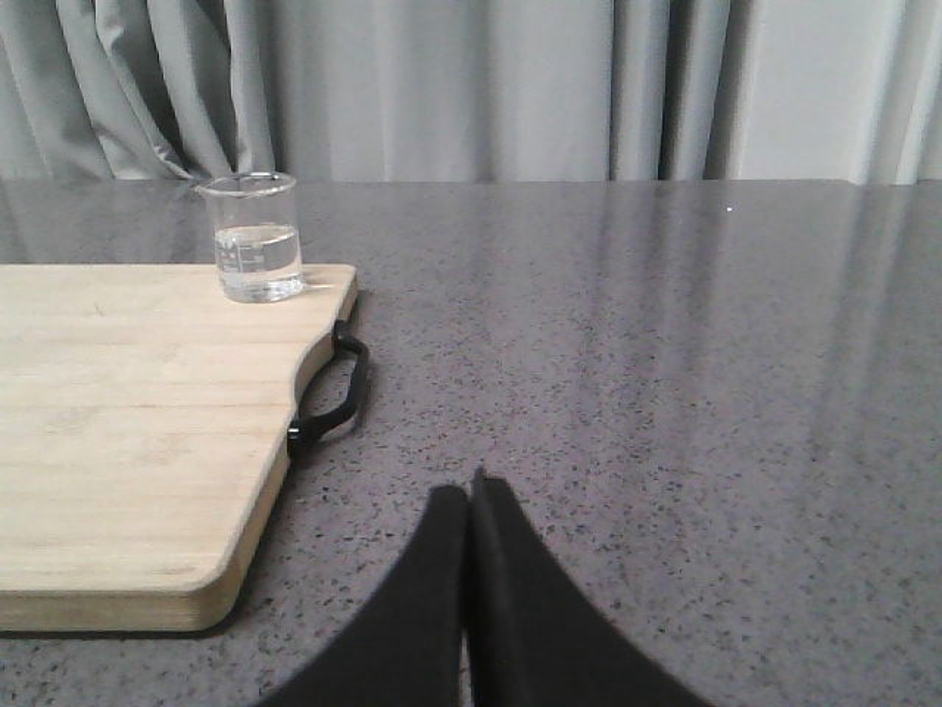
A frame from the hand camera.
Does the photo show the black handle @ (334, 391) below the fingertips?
No

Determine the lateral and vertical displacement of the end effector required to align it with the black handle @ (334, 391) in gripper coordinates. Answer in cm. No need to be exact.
Left: 6 cm, then down: 7 cm

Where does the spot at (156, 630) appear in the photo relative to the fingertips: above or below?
Below

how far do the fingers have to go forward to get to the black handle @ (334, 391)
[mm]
209 mm

